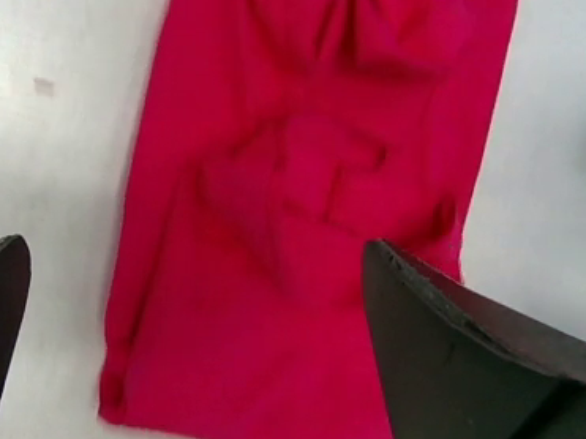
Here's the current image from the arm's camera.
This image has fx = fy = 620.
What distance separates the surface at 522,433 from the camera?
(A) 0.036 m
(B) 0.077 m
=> (B)
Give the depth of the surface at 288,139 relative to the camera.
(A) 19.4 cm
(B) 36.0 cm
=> (B)
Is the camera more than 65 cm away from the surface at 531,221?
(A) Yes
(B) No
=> (B)
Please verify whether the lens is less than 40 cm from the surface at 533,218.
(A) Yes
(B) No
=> (B)
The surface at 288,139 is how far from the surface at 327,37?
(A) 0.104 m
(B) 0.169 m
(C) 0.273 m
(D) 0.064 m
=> (D)
